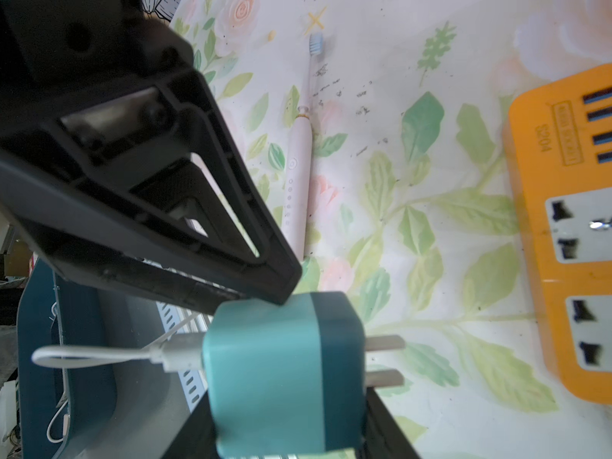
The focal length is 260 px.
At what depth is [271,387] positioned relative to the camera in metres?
0.071

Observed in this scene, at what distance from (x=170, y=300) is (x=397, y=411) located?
0.192 meters

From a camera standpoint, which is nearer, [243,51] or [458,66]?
[458,66]

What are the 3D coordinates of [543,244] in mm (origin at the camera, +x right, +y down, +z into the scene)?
(128, 8, 148)

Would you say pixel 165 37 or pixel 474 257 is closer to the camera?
pixel 165 37

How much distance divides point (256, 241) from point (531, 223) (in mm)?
157

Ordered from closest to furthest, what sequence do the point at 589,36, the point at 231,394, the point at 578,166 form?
1. the point at 231,394
2. the point at 578,166
3. the point at 589,36

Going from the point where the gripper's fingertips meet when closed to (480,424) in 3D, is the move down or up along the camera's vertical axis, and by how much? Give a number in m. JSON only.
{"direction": "down", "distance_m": 0.067}

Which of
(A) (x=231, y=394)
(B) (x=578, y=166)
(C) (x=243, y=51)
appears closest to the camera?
(A) (x=231, y=394)

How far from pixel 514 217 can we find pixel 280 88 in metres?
0.256

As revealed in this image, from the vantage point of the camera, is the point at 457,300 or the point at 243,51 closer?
the point at 457,300

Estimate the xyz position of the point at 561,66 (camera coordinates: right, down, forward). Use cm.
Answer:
(16.3, -9.7, 18.1)

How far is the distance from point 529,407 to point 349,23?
0.327 metres

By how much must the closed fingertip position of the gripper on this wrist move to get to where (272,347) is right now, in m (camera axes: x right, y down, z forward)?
(-0.004, -0.023, -0.022)

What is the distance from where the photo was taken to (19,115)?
0.058 meters

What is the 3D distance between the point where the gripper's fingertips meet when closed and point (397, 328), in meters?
0.139

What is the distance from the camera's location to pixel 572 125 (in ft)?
0.491

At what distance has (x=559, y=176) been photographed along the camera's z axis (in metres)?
0.149

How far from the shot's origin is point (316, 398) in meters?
0.072

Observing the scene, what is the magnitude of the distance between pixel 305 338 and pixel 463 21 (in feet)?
0.849

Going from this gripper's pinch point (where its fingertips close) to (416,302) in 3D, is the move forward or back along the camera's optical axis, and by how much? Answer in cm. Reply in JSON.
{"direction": "forward", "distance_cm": 11.0}

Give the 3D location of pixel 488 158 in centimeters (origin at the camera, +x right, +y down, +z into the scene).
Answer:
(12.8, -4.6, 19.2)

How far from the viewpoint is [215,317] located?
7.8 centimetres

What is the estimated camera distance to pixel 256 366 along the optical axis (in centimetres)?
7.1

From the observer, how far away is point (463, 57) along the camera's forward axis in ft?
0.691

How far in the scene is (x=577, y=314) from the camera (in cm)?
13.8

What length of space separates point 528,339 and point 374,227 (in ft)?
0.392
